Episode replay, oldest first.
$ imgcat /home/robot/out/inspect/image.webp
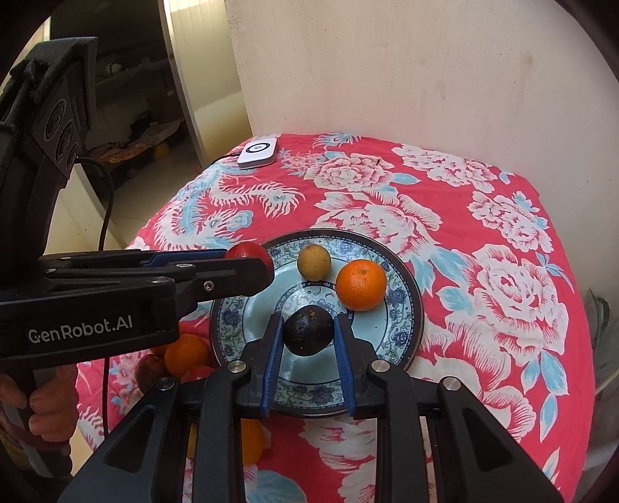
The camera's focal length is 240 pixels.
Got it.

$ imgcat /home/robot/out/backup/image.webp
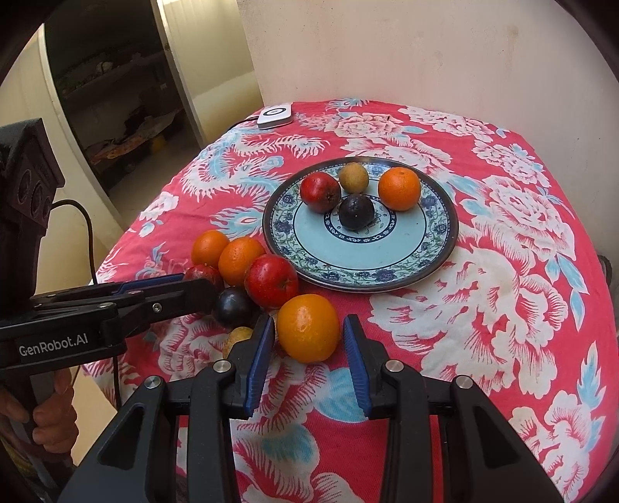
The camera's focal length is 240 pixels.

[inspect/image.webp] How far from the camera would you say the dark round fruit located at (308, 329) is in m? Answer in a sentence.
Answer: The camera depth at the dark round fruit located at (308, 329) is 0.111 m.
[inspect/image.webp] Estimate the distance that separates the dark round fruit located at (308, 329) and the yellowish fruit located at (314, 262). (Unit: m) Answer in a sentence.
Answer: distance from the dark round fruit located at (308, 329) to the yellowish fruit located at (314, 262) is roughly 0.069 m
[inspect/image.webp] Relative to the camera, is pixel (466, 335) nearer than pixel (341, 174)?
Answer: yes
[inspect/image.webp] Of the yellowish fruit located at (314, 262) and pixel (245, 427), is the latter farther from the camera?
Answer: no
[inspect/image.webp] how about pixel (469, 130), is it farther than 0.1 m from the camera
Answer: yes
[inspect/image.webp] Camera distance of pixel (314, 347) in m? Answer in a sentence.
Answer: The z-distance from the camera to pixel (314, 347) is 0.113 m.
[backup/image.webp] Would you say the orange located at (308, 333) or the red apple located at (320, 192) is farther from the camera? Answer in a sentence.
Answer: When the orange located at (308, 333) and the red apple located at (320, 192) are compared by camera distance, the farther is the red apple.
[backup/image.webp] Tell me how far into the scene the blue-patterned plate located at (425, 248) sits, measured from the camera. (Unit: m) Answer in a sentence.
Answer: The z-distance from the camera to the blue-patterned plate located at (425, 248) is 0.149 m.
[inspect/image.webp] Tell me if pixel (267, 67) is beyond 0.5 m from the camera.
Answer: no
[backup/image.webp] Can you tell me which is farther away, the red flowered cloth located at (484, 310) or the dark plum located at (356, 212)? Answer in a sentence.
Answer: Of the two, the red flowered cloth located at (484, 310) and the dark plum located at (356, 212), the farther is the dark plum.
